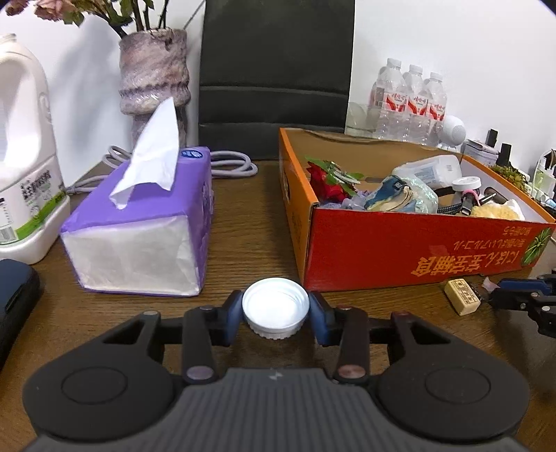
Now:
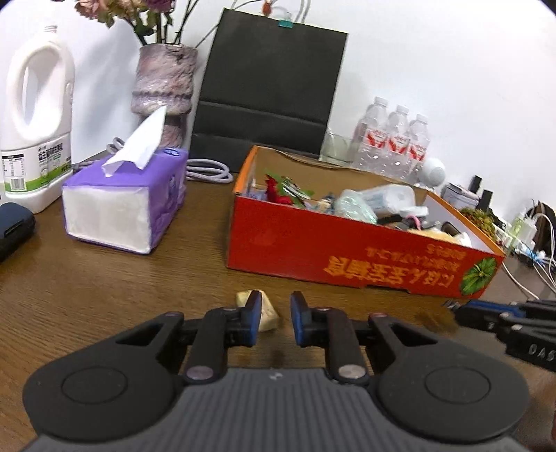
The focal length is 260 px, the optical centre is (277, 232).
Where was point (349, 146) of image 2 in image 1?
[367, 113]
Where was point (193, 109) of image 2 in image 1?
[193, 97]
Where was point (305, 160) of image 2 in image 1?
[339, 136]
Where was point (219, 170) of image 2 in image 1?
[239, 161]
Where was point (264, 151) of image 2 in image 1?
[293, 133]
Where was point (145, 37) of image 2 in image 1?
[123, 28]
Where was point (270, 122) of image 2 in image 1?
[286, 98]
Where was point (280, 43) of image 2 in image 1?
[282, 11]
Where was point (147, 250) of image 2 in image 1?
[196, 292]
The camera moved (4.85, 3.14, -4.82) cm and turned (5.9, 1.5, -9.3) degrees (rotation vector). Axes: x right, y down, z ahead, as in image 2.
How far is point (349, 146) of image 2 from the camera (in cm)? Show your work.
Match in image 1: (367, 113)
Lens distortion: too large to triangulate
Depth by eye ≈ 57.8 cm
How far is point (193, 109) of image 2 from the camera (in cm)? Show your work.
Match in image 1: (193, 97)
Lens distortion: too large to triangulate
Depth by eye ≈ 49.4 cm
